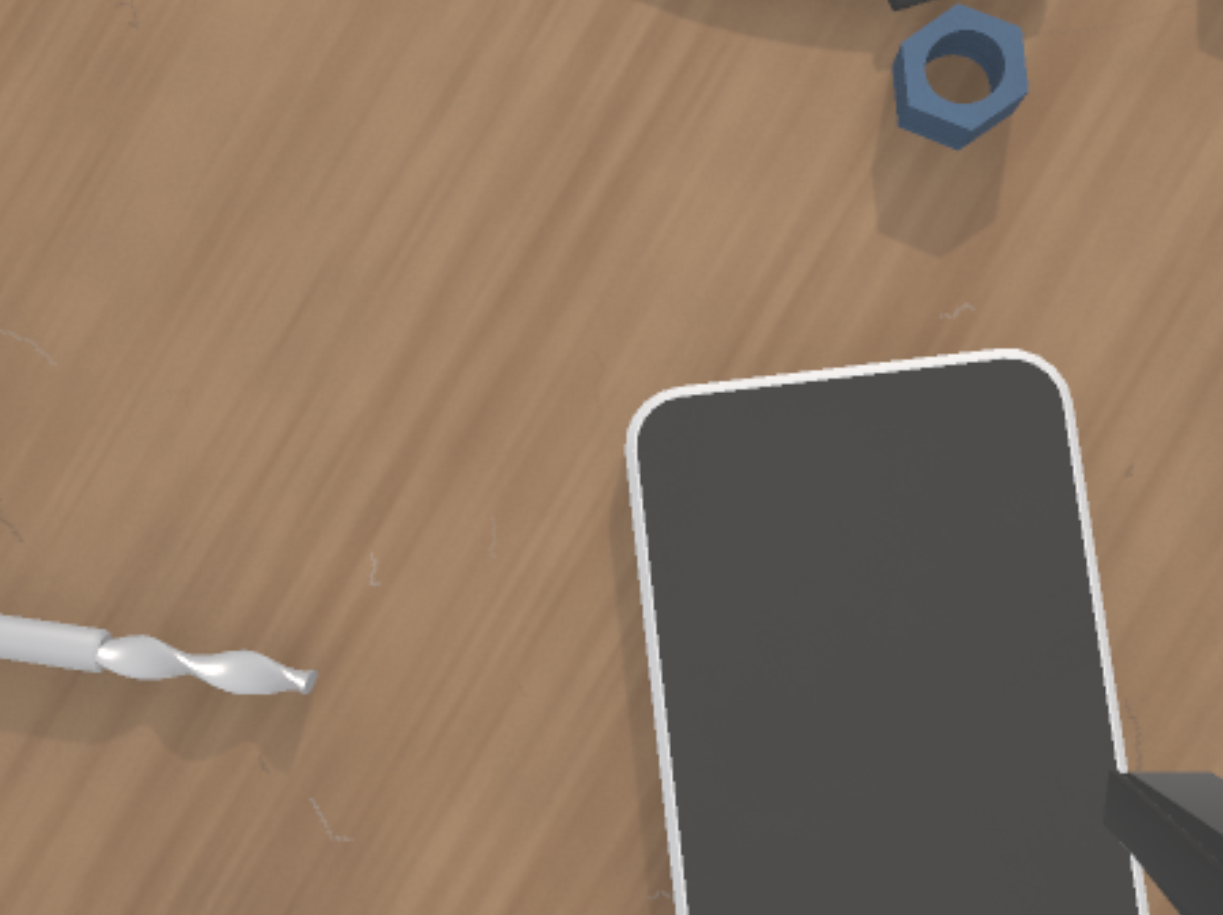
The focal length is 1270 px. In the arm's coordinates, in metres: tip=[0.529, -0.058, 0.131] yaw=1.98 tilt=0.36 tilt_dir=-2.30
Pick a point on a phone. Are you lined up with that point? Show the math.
Phone: at (892, 750)
Spot straight below the gripper: (576, 689)
Error right in the image ~ 0.052 m
Error up in the image ~ -0.009 m
Image right, in the arm's axes = (cos(yaw), sin(yaw)) = (cos(1.98), sin(1.98)) = (-0.398, 0.917)
Image up, in the arm's axes = (-sin(yaw), cos(yaw)) = (-0.917, -0.398)
Move = error right * image right + error up * image up = 0.052 * (-0.398, 0.917) + (-0.009) * (-0.917, -0.398) = (-0.012, 0.051) m
Target = tip + move = (0.529, -0.058) + (-0.012, 0.051) = (0.517, -0.007) m
Distance to move = sqrt((-0.012)**2 + 0.051**2) = 0.052 m
Lined up (within 0.02 m)? 0.052 >= 0.02, so no
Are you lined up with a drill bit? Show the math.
Drill bit: at (110, 652)
Spot straight below the gripper: (576, 689)
Error right in the image ~ -0.085 m
Error up in the image ~ 0.006 m
Image right, in the arm's axes = (cos(yaw), sin(yaw)) = (cos(1.98), sin(1.98)) = (-0.398, 0.917)
Image up, in the arm's axes = (-sin(yaw), cos(yaw)) = (-0.917, -0.398)
Move = error right * image right + error up * image up = -0.085 * (-0.398, 0.917) + 0.006 * (-0.917, -0.398) = (0.028, -0.080) m
Target = tip + move = (0.529, -0.058) + (0.028, -0.080) = (0.557, -0.138) m
Distance to move = sqrt(0.028**2 + (-0.080)**2) = 0.085 m
Lined up (within 0.02 m)? 0.085 >= 0.02, so no
